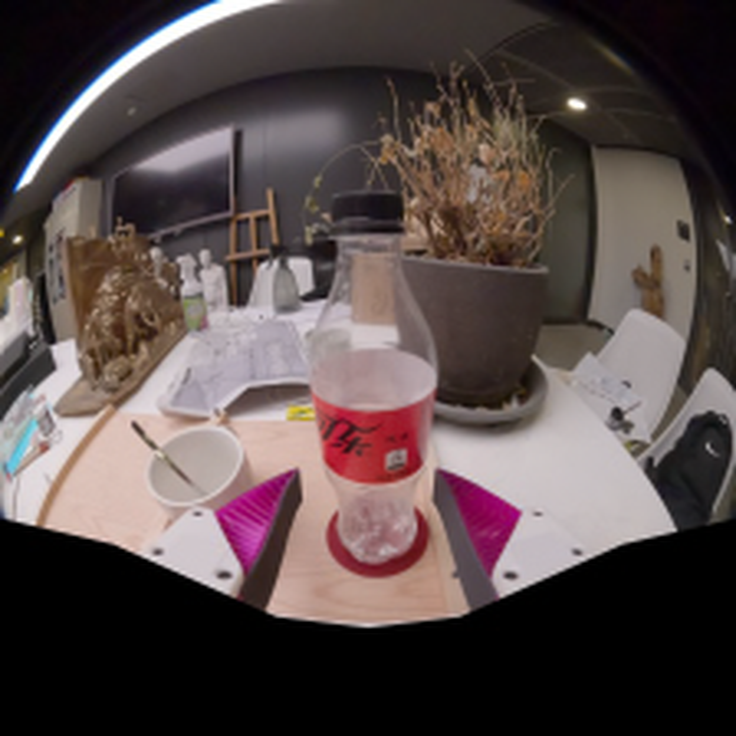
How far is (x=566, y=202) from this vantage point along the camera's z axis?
233.7cm

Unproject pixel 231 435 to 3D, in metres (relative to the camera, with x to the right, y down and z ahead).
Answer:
(-0.112, 0.056, 0.210)

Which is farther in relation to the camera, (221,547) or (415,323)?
(415,323)

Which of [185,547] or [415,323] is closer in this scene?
[185,547]

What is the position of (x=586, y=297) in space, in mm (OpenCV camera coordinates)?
(2915, -929, 2942)

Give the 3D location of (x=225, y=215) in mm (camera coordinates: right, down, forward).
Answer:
(-1155, -1206, 1840)

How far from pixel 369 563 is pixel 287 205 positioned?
2385mm

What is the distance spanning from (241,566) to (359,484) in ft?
0.273

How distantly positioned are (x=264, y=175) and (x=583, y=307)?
13.083 feet

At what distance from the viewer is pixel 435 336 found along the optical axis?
342 mm

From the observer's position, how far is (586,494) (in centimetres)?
22.4

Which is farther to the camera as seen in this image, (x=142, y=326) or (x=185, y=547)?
(x=142, y=326)

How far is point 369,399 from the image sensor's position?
120 millimetres

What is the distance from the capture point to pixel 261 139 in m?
1.655

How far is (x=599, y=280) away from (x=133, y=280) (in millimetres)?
4460

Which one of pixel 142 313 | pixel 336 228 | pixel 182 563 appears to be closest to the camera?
pixel 182 563

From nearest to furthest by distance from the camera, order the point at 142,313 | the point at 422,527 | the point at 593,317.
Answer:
the point at 422,527 < the point at 142,313 < the point at 593,317

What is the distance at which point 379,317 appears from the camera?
0.387 feet

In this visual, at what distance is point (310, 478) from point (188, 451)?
129 mm

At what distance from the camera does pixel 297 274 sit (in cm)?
160.5

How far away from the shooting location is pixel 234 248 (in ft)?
6.655

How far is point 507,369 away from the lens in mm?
340

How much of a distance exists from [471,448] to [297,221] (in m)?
2.244
